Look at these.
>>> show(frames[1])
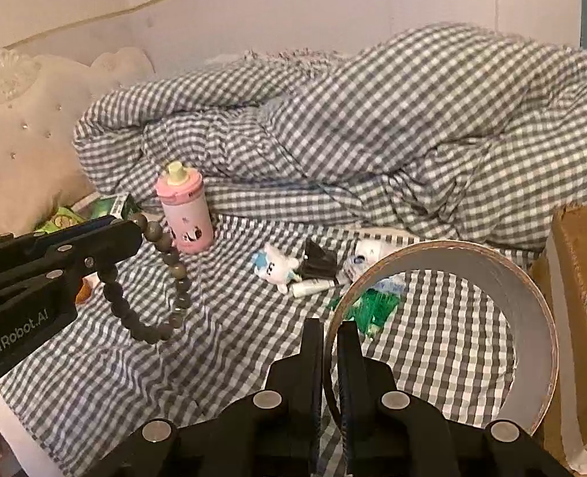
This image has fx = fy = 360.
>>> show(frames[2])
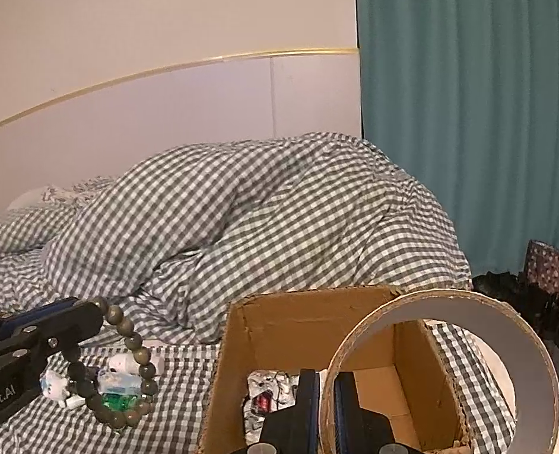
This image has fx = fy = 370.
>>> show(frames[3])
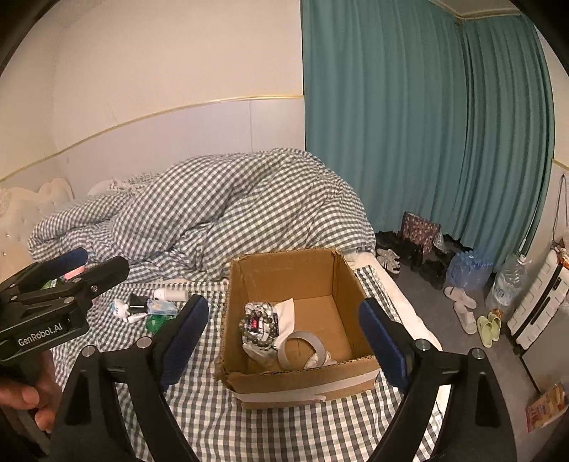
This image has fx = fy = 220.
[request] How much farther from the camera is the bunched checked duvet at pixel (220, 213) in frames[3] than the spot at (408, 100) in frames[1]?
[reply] 116 millimetres
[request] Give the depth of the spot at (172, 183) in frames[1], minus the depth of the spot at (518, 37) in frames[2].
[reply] -647 millimetres
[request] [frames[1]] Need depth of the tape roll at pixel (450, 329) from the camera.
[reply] 397 millimetres
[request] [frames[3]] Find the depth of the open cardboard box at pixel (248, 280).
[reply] 487 millimetres
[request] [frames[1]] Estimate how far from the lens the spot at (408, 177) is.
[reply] 551 millimetres
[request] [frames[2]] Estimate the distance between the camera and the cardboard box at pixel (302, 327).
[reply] 485 millimetres
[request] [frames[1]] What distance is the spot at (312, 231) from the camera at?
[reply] 620 millimetres
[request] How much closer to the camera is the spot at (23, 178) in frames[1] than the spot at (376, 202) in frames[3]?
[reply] 842 millimetres
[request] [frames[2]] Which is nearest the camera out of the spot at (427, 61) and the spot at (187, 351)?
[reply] the spot at (187, 351)
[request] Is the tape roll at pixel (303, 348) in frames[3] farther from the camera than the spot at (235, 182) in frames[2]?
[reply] no
